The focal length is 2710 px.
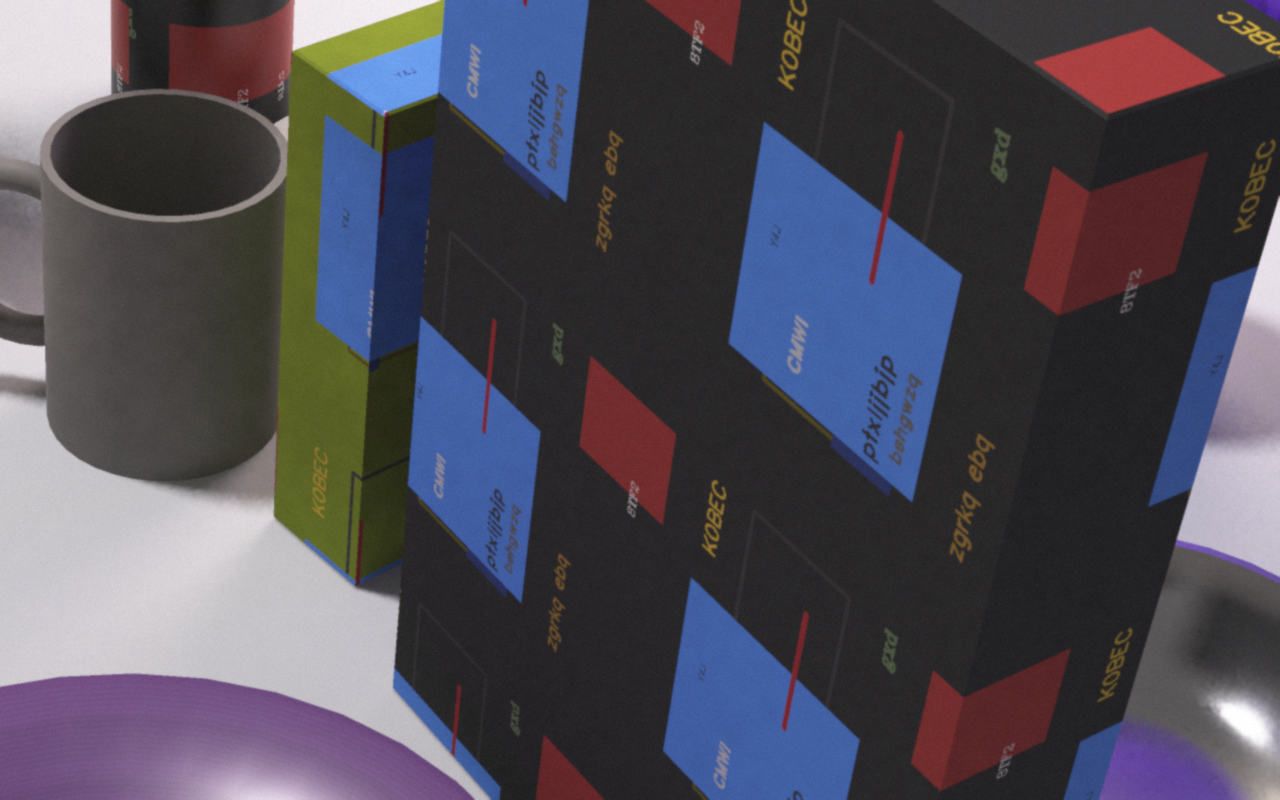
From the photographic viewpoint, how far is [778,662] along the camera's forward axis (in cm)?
61.4

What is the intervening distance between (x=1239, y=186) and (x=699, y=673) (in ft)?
0.63

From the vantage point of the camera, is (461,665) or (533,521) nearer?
(533,521)

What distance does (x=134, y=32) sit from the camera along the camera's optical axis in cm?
96.7

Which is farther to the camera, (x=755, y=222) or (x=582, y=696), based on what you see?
(x=582, y=696)

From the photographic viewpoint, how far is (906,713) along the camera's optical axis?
0.58 m

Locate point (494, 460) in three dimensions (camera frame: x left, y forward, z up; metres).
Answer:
(0.037, 0.695, -0.016)

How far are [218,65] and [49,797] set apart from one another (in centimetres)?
33.2

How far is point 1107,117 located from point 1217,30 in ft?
0.14

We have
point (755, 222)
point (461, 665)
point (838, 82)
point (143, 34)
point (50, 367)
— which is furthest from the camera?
point (143, 34)

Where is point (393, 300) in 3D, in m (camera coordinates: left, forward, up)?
(0.069, 0.760, 0.028)

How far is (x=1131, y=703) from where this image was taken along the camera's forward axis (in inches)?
31.82

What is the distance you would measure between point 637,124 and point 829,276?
6.7cm

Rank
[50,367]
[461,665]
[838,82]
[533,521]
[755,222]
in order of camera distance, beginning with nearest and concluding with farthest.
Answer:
[838,82]
[755,222]
[533,521]
[461,665]
[50,367]

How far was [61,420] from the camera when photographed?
851 millimetres

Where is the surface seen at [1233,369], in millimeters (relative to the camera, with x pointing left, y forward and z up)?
(-211, 962, 11)

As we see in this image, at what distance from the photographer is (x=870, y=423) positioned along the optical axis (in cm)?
55.9

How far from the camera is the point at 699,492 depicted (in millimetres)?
620

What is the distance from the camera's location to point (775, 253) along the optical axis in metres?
0.57

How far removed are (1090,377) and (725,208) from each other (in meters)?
0.10

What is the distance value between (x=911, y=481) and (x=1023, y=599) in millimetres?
33

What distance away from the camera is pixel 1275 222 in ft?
3.43

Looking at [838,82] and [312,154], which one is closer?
[838,82]
